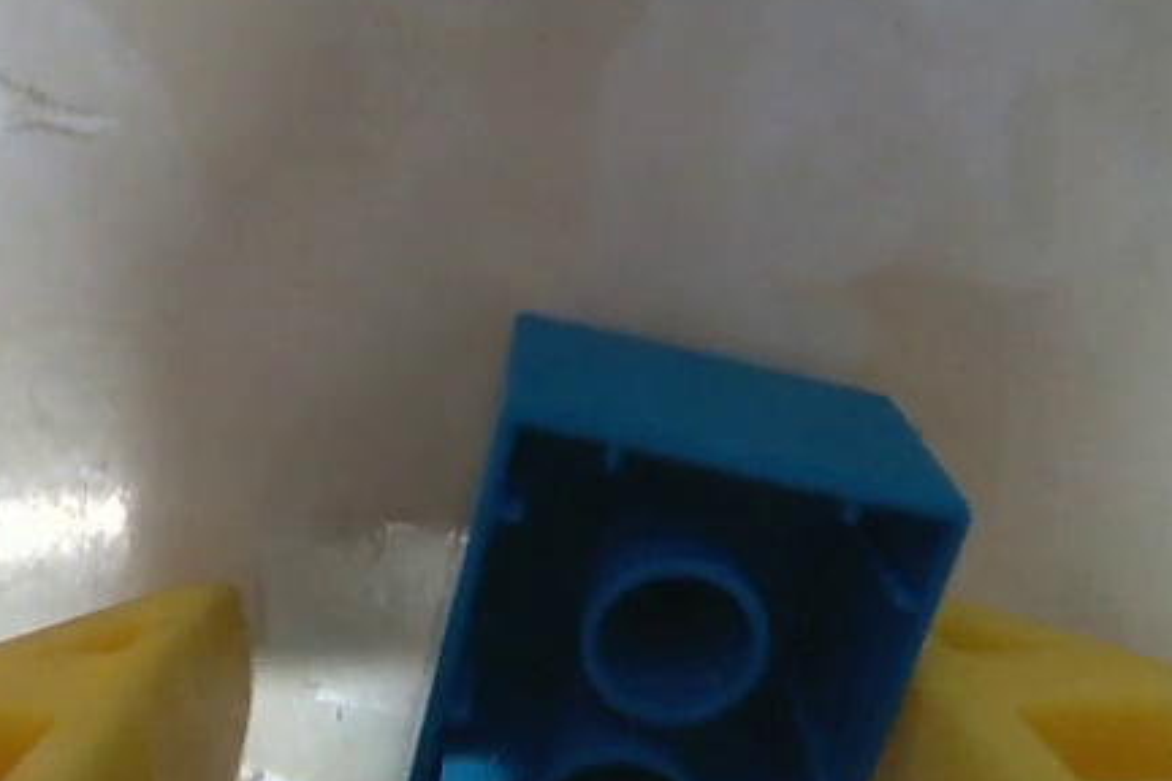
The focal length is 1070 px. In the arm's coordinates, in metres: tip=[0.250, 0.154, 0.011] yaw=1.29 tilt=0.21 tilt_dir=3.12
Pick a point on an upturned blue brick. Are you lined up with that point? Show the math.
Upturned blue brick: at (682, 630)
Where the gripper would land: (539, 636)
Offset right in the image ≈ 0.010 m
Offset up in the image ≈ 0.011 m
Image right, in the arm's axes = (cos(yaw), sin(yaw)) = (cos(1.29), sin(1.29)) = (0.277, 0.961)
Image up, in the arm's axes = (-sin(yaw), cos(yaw)) = (-0.961, 0.277)
Move = offset right * image right + offset up * image up = 0.010 * (0.277, 0.961) + 0.011 * (-0.961, 0.277) = (-0.008, 0.013) m
Target = tip + move = (0.250, 0.154) + (-0.008, 0.013) = (0.242, 0.167) m
Length of the move = sqrt((-0.008)^2 + 0.013^2) = 0.015 m
Lined up (within 0.02 m)? 0.015 < 0.02, so yes
